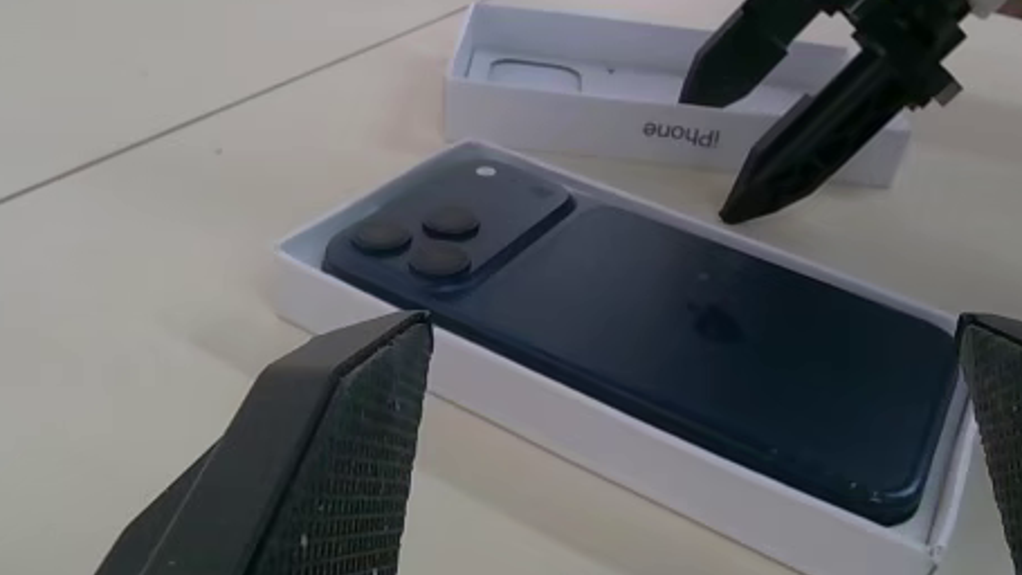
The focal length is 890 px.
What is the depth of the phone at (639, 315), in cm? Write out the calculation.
True span ~ 15.7 cm
Edge pixels: (378, 211), (939, 435)
Span in pixels = sqrt((939 - 378)**2 + (435 - 211)**2) = 604 px
Depth = focal length * true span / span in pixels = 890 * 15.7 / 604 = 23.1 cm
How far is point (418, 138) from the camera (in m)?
0.35
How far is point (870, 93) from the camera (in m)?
0.29
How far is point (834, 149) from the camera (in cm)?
29.8
